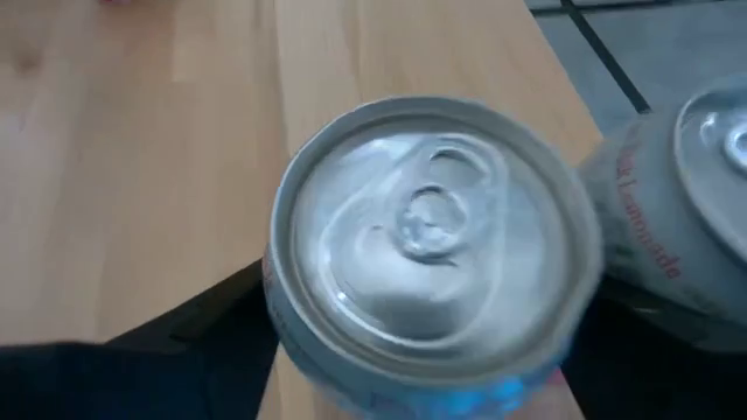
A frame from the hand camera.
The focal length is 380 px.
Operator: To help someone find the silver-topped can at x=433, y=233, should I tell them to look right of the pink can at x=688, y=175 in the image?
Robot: no
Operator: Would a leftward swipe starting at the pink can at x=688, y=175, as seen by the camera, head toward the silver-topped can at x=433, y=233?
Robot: yes
